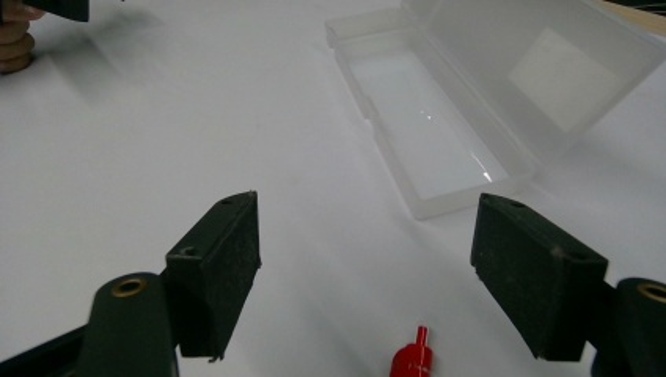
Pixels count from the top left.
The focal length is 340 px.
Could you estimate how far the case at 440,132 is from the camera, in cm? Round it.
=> 24 centimeters
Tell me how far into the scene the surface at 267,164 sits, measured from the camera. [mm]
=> 231 millimeters
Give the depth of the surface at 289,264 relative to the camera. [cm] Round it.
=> 18 centimeters
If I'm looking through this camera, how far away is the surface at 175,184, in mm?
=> 226 millimeters
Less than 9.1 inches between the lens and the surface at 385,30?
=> no
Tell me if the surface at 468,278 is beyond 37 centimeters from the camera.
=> no
